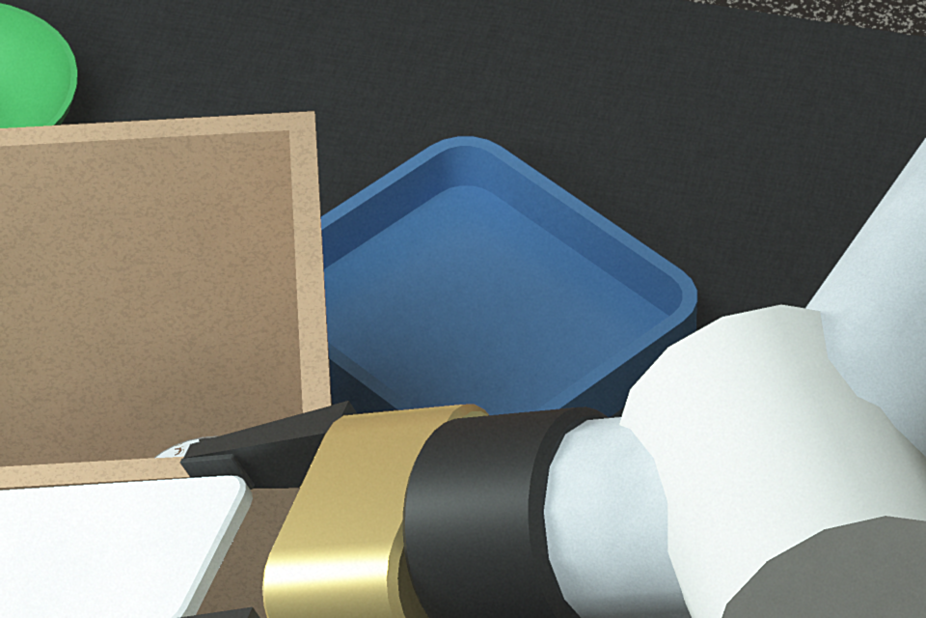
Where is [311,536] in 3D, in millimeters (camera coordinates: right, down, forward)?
(-49, 73, 1316)

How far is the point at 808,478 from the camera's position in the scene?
1212mm

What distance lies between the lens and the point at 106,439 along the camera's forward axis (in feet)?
5.852

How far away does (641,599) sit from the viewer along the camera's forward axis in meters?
1.264

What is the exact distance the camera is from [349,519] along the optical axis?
131.4 cm

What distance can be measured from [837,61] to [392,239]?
9.90 inches

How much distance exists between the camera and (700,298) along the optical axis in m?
1.907

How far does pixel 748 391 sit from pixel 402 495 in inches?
5.17

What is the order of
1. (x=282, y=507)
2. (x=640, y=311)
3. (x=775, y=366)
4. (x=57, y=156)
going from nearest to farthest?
(x=775, y=366), (x=282, y=507), (x=57, y=156), (x=640, y=311)

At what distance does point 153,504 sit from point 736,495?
10.41 inches

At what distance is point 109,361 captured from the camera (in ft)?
5.744

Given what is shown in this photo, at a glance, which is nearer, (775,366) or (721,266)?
(775,366)

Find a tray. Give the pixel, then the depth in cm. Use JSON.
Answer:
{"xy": [490, 291], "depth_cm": 190.9}

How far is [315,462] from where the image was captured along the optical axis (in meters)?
1.344

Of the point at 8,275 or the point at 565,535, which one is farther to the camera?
the point at 8,275

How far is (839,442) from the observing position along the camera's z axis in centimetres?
122.2

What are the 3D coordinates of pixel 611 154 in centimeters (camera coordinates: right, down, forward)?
(7.1, -7.4, 197.9)

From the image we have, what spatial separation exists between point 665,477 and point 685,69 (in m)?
0.794
